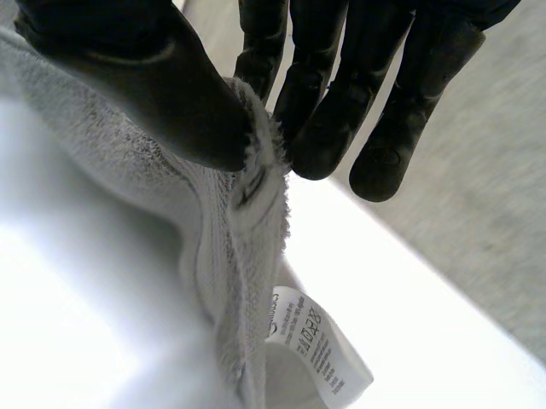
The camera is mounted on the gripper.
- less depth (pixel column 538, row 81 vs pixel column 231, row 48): pixel column 538, row 81
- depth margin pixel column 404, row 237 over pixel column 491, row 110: 13.1 cm
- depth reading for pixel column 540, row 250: 58.9 cm
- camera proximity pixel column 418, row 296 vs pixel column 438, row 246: pixel column 418, row 296
